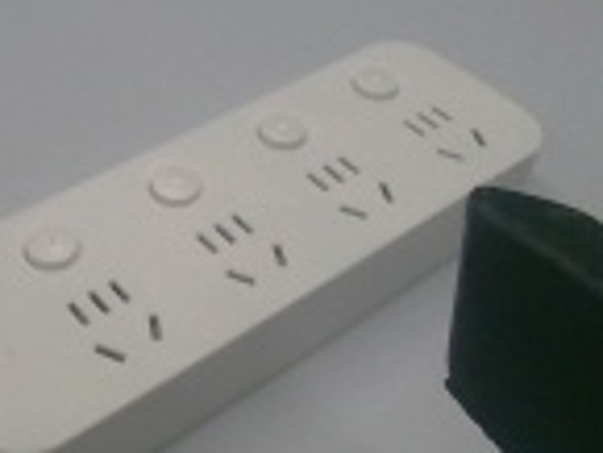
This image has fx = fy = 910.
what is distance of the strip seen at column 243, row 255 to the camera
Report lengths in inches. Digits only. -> 9.8
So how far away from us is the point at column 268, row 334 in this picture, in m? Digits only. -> 0.240
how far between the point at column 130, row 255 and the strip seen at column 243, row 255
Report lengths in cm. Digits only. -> 3.0
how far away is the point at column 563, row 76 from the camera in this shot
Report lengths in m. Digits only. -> 0.394
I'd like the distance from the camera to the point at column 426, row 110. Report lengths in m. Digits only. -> 0.306
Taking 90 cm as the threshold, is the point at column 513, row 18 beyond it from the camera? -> No
